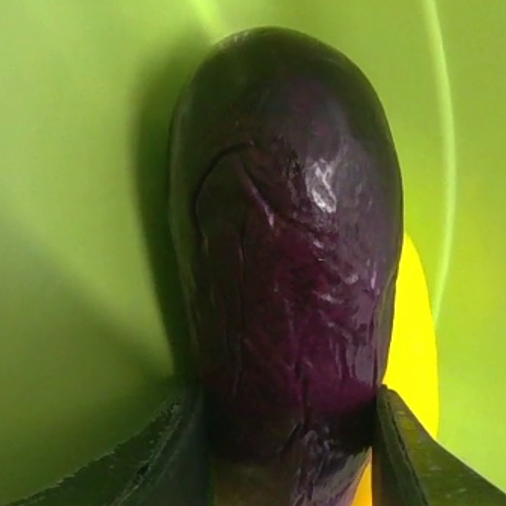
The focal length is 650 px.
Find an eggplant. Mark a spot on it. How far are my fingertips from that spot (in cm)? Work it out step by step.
Where the fingertips would meet: pixel (298, 398), depth: about 14.9 cm
Eggplant: pixel (285, 178), depth: about 10.4 cm
Forward = object depth - fingertip depth = 10.4 - 14.9 = -4.5 cm
Right of the fingertips: about 0.0 cm
Down from the fingertips: about -4.0 cm
Distance = sqrt(forward^2 + right^2 + down^2) = sqrt((-4.5)^2 + 0.0^2 + (-4.0)^2) = 6.0 cm
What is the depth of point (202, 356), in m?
0.125
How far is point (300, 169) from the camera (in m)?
0.104
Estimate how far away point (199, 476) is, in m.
0.115
